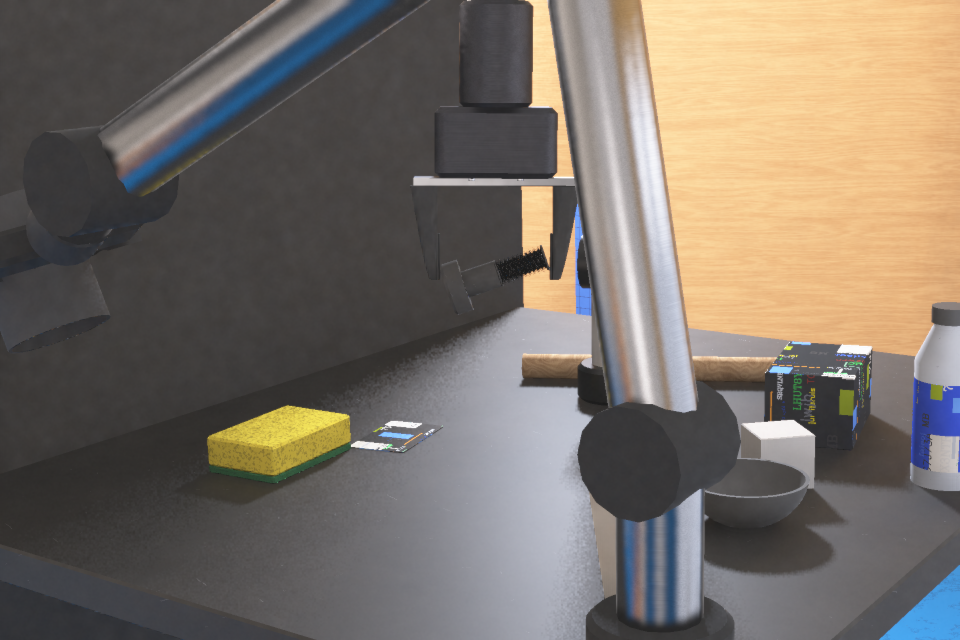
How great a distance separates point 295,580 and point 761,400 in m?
0.59

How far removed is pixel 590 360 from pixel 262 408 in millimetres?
323

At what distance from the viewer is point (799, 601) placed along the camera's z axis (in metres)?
1.01

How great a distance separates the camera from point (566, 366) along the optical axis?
156.1 cm

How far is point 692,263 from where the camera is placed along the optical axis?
3.91 meters

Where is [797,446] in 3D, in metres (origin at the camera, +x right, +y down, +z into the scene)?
(0.250, 0.100, 1.213)

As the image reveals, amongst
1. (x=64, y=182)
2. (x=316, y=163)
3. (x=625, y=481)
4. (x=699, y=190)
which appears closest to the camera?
(x=625, y=481)

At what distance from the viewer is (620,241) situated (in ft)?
2.77

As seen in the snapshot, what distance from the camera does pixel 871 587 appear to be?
1.03m

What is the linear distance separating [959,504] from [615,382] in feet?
1.46

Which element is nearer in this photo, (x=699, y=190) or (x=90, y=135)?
(x=90, y=135)

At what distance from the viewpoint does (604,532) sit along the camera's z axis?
3.256ft

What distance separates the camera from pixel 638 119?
32.99 inches

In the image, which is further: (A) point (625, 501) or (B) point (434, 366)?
(B) point (434, 366)

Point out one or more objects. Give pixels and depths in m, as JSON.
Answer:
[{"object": "bolt", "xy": [487, 277], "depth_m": 1.091}, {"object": "sponge", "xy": [279, 444], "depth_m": 1.269}]

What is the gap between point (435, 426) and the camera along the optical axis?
4.648ft

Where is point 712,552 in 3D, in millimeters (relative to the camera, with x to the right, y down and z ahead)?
(165, 165, 1094)

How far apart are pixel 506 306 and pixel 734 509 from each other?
82.1 centimetres
